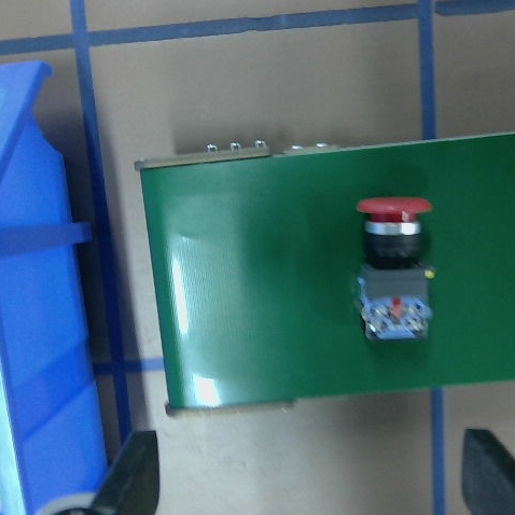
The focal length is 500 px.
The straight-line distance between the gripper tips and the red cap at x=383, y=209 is 6.3in.
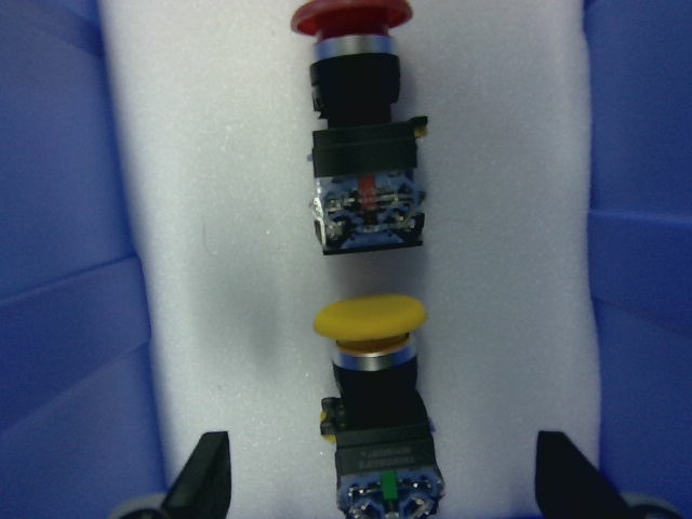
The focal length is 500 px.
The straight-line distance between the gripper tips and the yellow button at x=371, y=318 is 1.5in.
